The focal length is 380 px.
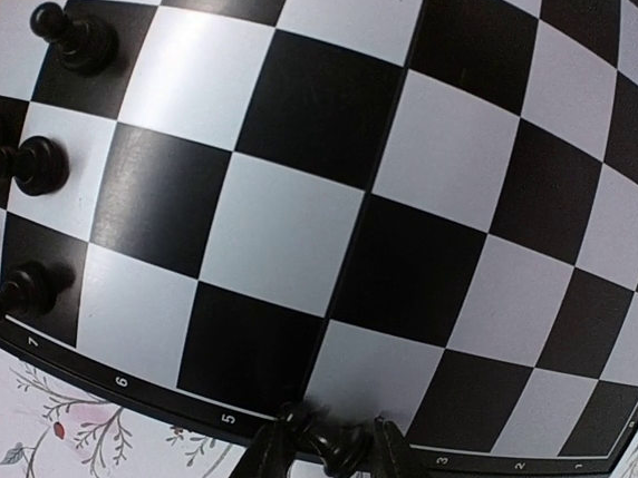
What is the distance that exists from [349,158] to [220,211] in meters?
0.03

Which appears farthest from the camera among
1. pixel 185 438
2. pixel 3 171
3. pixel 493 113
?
pixel 185 438

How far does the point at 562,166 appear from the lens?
0.09 meters

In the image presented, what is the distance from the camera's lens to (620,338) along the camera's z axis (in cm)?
9.5

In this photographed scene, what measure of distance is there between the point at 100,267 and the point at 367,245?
6.7 centimetres

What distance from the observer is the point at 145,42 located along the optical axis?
0.260 feet

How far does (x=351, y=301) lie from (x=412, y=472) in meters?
0.04

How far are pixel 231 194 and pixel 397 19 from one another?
0.192 feet

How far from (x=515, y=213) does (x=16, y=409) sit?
0.618 feet

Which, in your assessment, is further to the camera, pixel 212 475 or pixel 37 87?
pixel 212 475

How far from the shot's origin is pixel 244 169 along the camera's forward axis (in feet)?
0.28

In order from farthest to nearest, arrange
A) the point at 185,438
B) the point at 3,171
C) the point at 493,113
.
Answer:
the point at 185,438 > the point at 493,113 > the point at 3,171

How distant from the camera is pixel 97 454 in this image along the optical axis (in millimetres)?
111

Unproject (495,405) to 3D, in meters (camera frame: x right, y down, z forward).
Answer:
(0.052, 0.048, 0.096)

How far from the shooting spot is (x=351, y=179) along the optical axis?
0.282ft

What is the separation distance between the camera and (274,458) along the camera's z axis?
73 mm

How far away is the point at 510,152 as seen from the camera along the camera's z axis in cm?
8.6

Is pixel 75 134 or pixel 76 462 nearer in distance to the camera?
pixel 75 134

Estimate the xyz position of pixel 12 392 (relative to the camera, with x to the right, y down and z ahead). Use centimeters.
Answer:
(-12.0, 6.0, 10.7)

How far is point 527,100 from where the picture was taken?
8.4 centimetres

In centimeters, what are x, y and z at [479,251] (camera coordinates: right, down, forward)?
(4.0, 0.3, 8.9)

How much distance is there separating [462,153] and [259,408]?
8.3cm

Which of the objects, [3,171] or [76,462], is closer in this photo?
[3,171]
